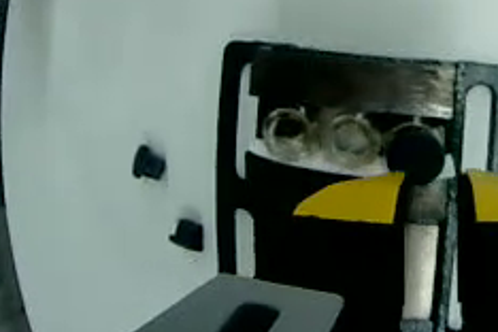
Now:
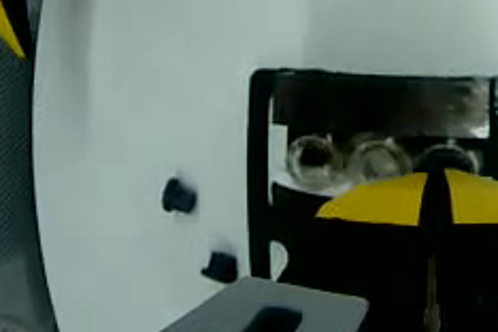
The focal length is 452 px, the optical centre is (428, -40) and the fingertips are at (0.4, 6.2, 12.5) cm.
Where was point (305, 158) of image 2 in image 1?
[279, 129]
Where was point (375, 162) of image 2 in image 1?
[346, 136]
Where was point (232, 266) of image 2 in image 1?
[199, 233]
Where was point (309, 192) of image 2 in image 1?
[283, 162]
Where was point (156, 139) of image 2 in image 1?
[125, 105]
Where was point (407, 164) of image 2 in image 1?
[376, 140]
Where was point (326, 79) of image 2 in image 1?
[299, 55]
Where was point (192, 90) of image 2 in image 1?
[164, 58]
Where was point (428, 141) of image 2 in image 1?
[396, 118]
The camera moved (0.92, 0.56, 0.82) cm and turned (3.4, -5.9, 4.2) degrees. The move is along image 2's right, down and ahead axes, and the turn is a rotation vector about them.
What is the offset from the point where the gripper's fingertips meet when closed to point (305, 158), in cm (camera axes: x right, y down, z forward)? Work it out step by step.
Match in image 1: (279, 129)
Lens distortion: large, but it mostly cancels out here
Corrected for the turn = (279, 129) rotated by (-3.4, 5.9, -4.2) degrees = (340, 164)
Disparity in x = 340 - 305 = 35 px
Pixels from centre = 340 - 428 = -88 px
Depth = (focal length × move right - pixels from centre × move ahead) / disparity = (452 × 0.92 - (-88) × 0.82) / 35 = (415.84 - (-72.16)) / 35 = 488 / 35 = 13.9 cm
Right of the camera ≈ -4.2 cm
Down from the camera ≈ 6.7 cm
From the fingertips = (right, down, depth) - fingertips = (-4.2, 6.7, 13.9) - (0.4, 6.2, 12.5) = (-4.6, 0.5, 1.4) cm
Would the fingertips close on that exact spot? maybe
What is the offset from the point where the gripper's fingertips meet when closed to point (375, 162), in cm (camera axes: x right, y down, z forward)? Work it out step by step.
Match in image 1: (346, 136)
Lens distortion: large, but it mostly cancels out here
Corrected for the turn = (346, 136) rotated by (-3.4, 5.9, -4.2) degrees = (406, 169)
Disparity in x = 406 - 375 = 31 px
Pixels from centre = 406 - 428 = -22 px
Depth = (focal length × move right - pixels from centre × move ahead) / disparity = (452 × 0.92 - (-22) × 0.82) / 31 = (415.84 - (-18.04)) / 31 = 433.88 / 31 = 14.0 cm
Right of the camera ≈ -1.8 cm
Down from the camera ≈ 6.8 cm
From the fingertips = (right, down, depth) - fingertips = (-1.8, 6.8, 14.0) - (0.4, 6.2, 12.5) = (-2.2, 0.6, 1.5) cm
Would the fingertips close on that exact spot? maybe
